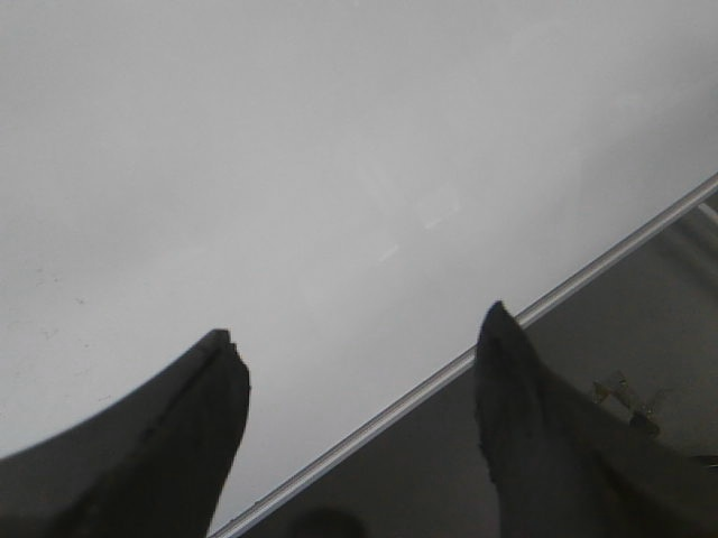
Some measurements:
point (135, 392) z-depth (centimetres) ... 8.8
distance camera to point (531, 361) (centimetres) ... 9.9
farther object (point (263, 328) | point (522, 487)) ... point (263, 328)
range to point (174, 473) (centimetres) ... 8.5
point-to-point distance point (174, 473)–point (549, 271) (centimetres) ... 42.8
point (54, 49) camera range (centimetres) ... 27.0
